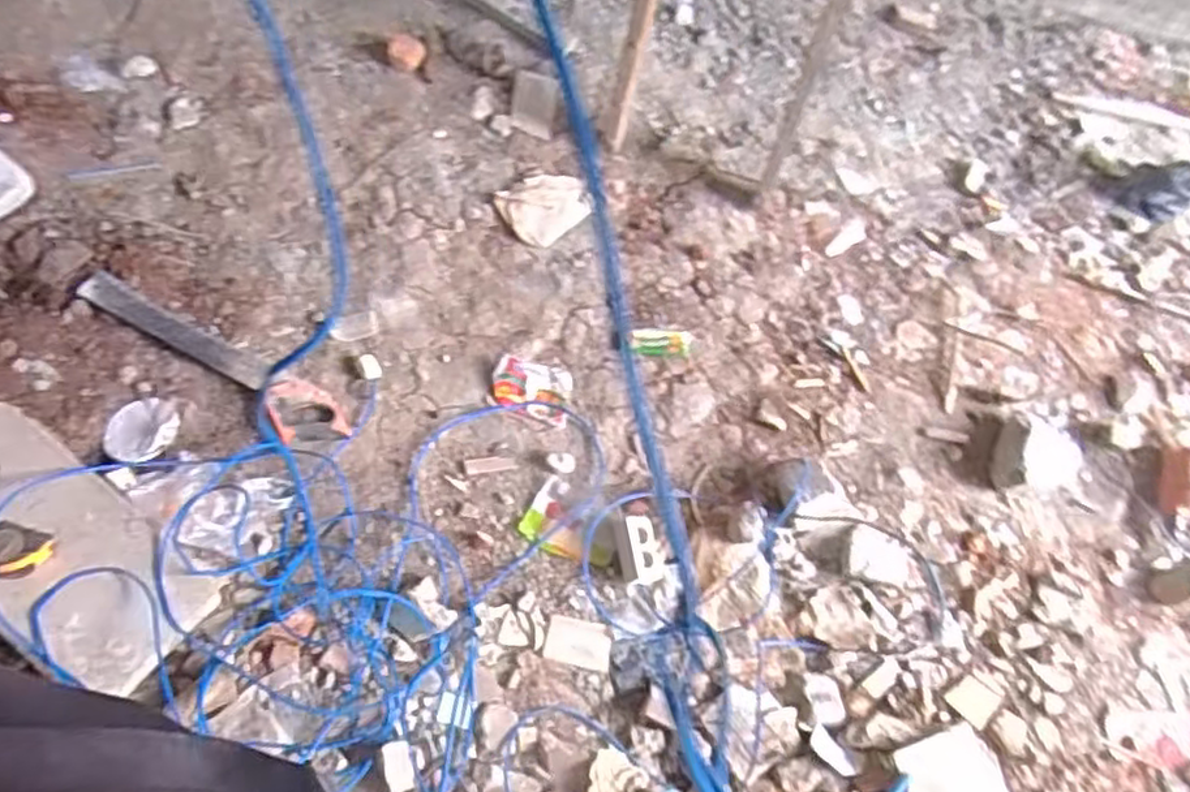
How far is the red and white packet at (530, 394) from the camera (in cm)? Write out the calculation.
Edges: (490, 377), (568, 402)
Physical size ≈ 16.2 cm
Size in the image = √((568 - 490)² + (402 - 377)²) = 82 px
Focal length ≈ 830 px
Distance = focal length × physical size / size in the image = 830 × 16.2 / 82 = 164.0 cm
